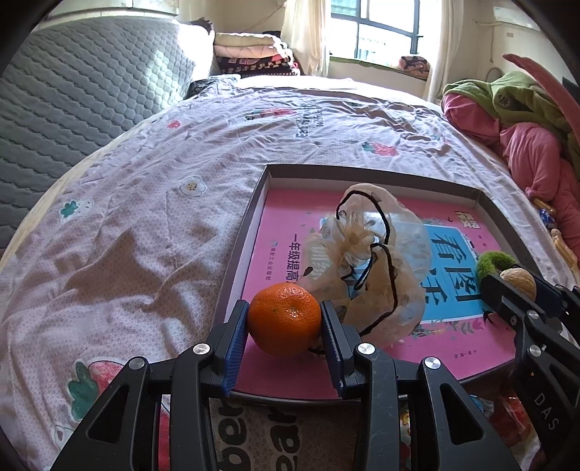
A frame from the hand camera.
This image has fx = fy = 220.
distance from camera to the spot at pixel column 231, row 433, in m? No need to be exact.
0.09 metres.
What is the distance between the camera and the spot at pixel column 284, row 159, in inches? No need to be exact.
12 inches.
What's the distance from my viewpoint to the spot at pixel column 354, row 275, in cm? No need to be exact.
12 centimetres.
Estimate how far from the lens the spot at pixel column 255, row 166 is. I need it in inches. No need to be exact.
11 inches.
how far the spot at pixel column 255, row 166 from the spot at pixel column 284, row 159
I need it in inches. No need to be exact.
2 inches.
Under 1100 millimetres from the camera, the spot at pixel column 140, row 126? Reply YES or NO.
YES.
